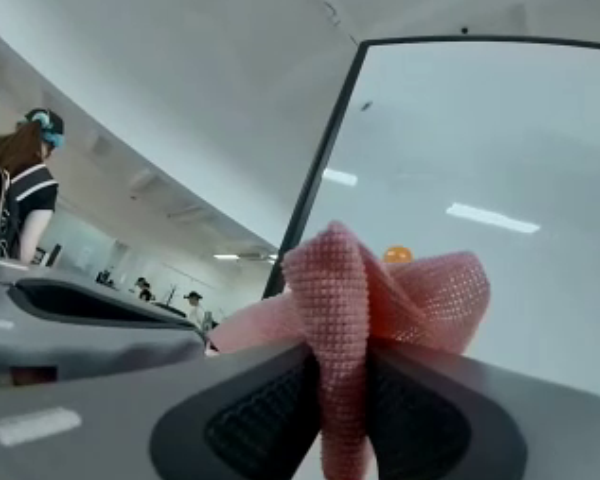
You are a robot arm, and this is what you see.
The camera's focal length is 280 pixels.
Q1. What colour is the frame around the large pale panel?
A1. The frame is black.

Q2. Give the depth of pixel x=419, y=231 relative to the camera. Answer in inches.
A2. Roughly 11.5in.

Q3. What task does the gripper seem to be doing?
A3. It seems to be wiping the large panel with a cloth.

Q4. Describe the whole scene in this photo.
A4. A gripper holds a bunched, textured cloth in front of a large dark-framed panel with a pale, glossy surface. The view is tilted, showing a bright indoor room with a white ceiling and lights. A person with long hair and a cap stands at the left, and other people are visible in the background.

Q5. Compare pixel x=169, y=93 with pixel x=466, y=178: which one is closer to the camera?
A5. Pixel x=466, y=178 is nearer.

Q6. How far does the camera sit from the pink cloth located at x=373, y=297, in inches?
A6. Approximately 4.1in.

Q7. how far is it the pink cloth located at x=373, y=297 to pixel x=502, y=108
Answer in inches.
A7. Close to 15.3in.

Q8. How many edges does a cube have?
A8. Twelve edges

